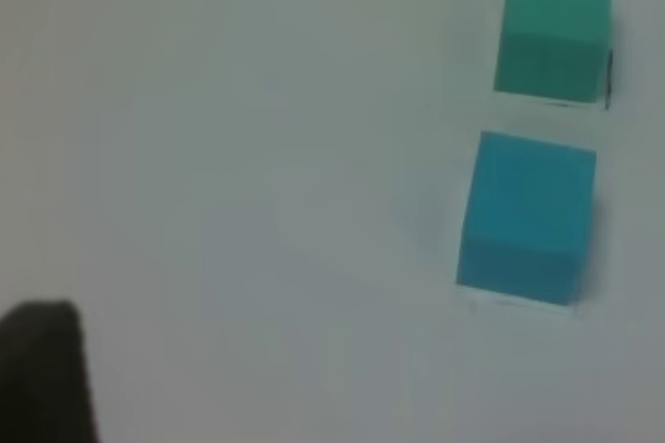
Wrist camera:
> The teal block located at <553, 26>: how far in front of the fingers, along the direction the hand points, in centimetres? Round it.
About 28 cm.
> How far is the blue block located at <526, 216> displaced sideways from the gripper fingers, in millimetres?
46 mm to the right.
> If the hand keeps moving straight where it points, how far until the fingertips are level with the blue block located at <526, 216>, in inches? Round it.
About 8 in.
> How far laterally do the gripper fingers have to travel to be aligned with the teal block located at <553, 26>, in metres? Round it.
0.06 m to the right.
